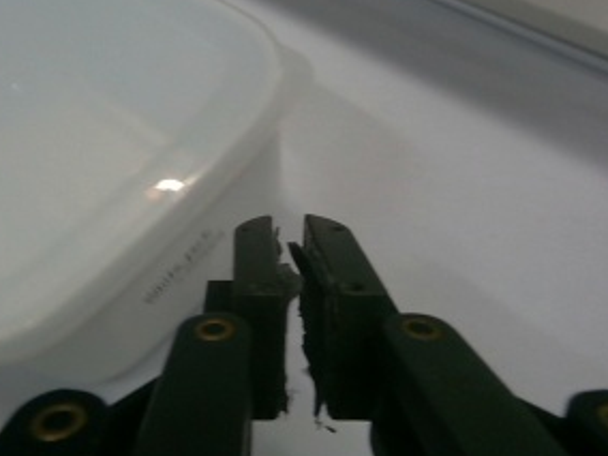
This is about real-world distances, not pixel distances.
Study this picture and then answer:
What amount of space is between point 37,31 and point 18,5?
0.041 ft

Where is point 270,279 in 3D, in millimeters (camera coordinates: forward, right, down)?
(87, -6, 10)

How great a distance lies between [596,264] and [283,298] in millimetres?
125

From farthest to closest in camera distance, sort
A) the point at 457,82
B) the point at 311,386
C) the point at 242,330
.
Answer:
1. the point at 457,82
2. the point at 311,386
3. the point at 242,330

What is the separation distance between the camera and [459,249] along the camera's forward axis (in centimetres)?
16.4

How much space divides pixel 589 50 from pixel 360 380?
7.15 inches

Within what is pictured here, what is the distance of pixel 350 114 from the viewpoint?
0.19 metres

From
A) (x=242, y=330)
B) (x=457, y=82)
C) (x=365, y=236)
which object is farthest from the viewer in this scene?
(x=457, y=82)

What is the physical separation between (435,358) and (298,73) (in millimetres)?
161

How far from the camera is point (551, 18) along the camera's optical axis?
0.20 m

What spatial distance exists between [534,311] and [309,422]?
7.8 centimetres

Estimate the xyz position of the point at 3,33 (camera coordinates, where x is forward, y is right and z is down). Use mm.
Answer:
(129, -90, -59)

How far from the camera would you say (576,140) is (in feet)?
0.60

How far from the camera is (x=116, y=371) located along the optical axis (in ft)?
0.47

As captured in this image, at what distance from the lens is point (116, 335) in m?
0.14

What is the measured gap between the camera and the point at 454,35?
21.1cm

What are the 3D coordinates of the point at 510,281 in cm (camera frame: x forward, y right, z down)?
(15.9, 6.6, 1.7)

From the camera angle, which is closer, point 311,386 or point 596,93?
point 311,386

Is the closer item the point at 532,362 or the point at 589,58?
the point at 532,362

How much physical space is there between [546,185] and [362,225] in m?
0.07

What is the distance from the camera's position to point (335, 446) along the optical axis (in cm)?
13.6

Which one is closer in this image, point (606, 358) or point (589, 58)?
point (606, 358)

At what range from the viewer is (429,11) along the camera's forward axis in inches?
8.59
